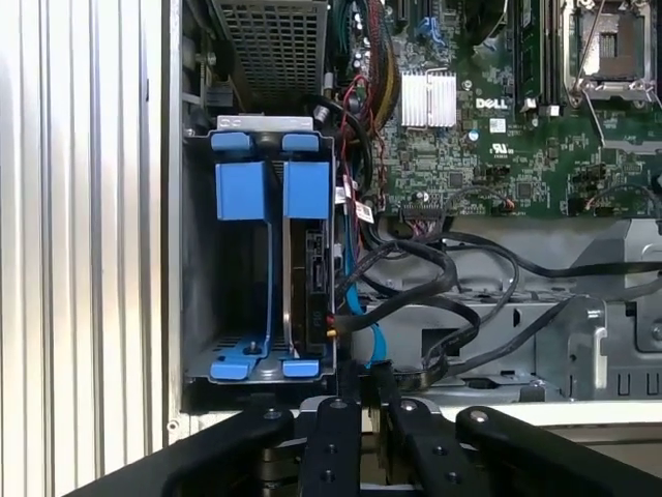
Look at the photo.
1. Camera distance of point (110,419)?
Roughly 0.331 m from the viewpoint.
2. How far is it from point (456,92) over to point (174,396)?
roughly 0.302 m
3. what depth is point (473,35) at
Its depth is about 0.304 m.
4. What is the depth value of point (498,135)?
Looks like 0.336 m.
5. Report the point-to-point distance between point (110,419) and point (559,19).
Roughly 0.492 m.
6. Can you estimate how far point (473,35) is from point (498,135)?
Close to 0.079 m.
